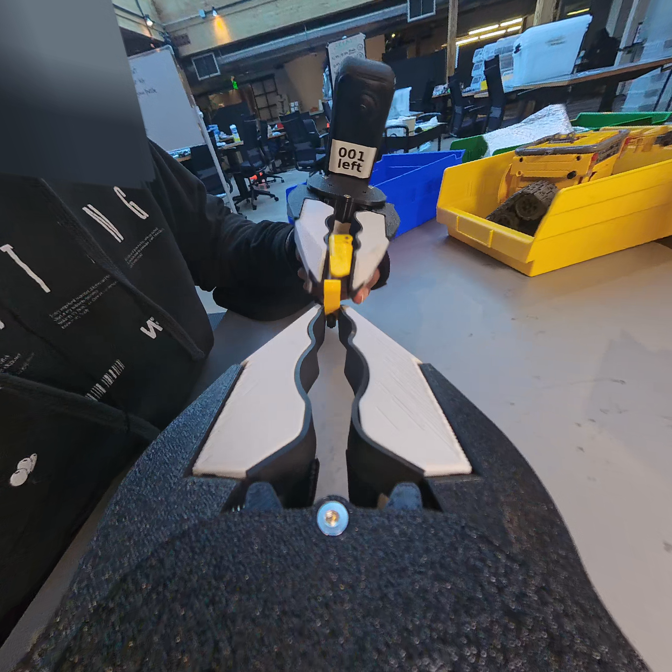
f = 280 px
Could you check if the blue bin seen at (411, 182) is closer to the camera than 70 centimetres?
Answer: yes
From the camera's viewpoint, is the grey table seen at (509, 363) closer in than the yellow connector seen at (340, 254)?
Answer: no
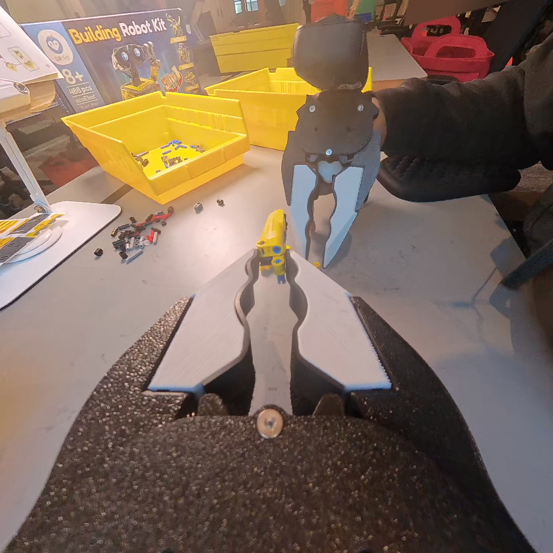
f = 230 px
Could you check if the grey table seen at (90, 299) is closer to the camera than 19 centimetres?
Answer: no
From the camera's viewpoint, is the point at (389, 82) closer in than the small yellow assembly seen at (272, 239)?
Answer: no
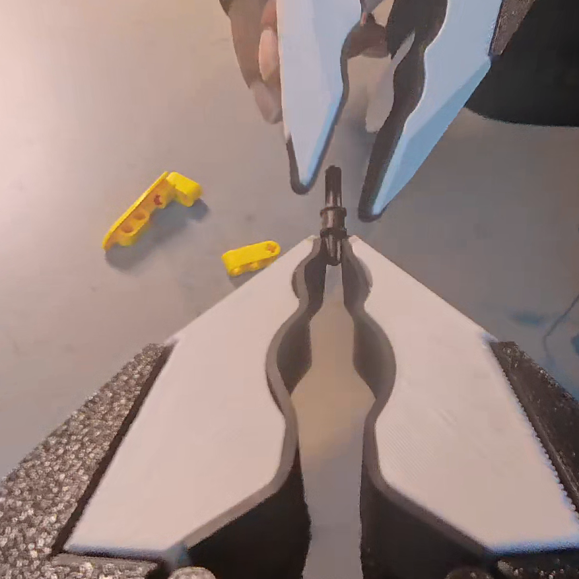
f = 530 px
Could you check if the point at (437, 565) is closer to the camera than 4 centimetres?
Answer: no
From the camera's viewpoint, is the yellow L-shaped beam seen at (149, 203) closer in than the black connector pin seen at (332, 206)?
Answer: no
